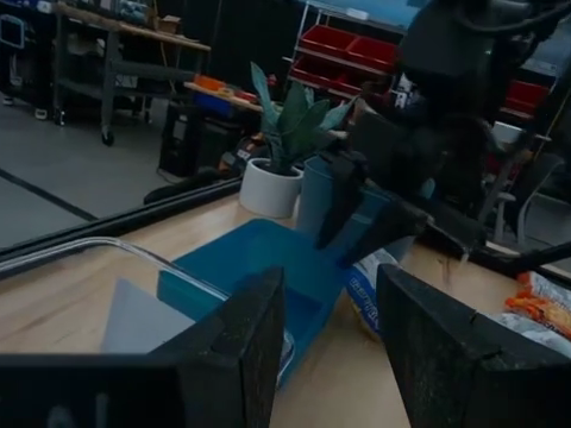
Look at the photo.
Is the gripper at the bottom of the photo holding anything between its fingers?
No, there is nothing clearly held between its two black fingers.
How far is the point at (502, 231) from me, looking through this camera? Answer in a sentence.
The point at (502, 231) sits about 9.9 ft away.
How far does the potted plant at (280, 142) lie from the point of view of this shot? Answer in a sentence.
The potted plant at (280, 142) sits about 2.1 ft away.
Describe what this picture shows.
A robot's black gripper fingers are over a wooden table with a blue tray, a potted plant, a blue bin and some packets, while another dark robot arm reaches in and a workshop is visible behind.
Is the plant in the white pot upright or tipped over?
Upright
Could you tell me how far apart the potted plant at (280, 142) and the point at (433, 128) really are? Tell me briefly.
About 1.1 ft, straight-line.
